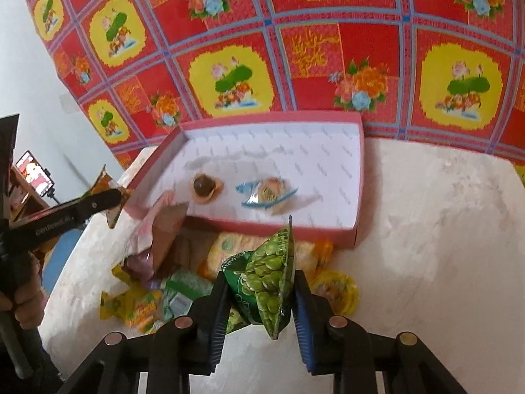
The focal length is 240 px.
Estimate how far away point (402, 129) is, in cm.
25.0
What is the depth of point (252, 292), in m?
0.099
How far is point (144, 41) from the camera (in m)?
0.231
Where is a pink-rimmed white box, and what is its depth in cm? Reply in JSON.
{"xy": [314, 149], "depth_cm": 27.3}
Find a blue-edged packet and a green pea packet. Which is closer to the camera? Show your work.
Blue-edged packet: at (267, 193), depth ≈ 20.8 cm
Green pea packet: at (258, 276), depth ≈ 10.3 cm
Depths: 10.3 < 20.8
Closer: green pea packet
